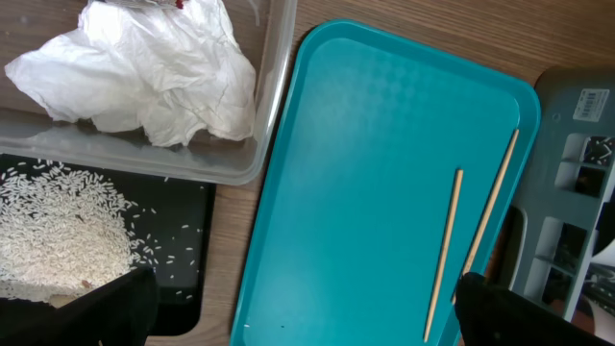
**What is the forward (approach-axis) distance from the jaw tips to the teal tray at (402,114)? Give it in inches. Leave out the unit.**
10.8

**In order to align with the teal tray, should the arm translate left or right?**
right

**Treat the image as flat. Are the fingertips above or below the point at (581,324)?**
above

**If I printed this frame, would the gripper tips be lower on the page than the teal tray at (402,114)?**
yes

